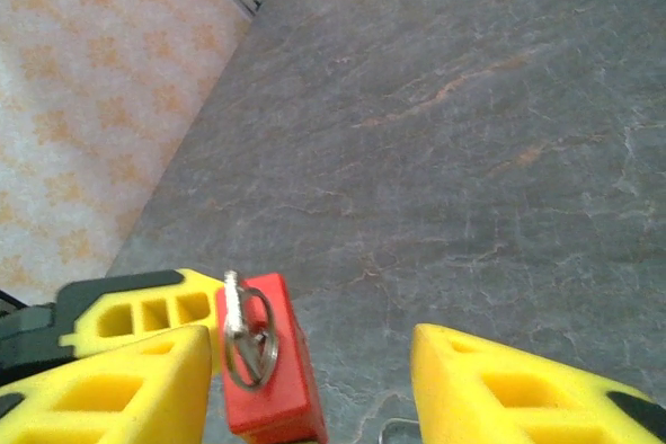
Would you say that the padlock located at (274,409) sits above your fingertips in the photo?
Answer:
nope
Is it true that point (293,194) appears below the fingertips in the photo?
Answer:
nope
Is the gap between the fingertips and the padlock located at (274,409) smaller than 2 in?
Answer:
yep
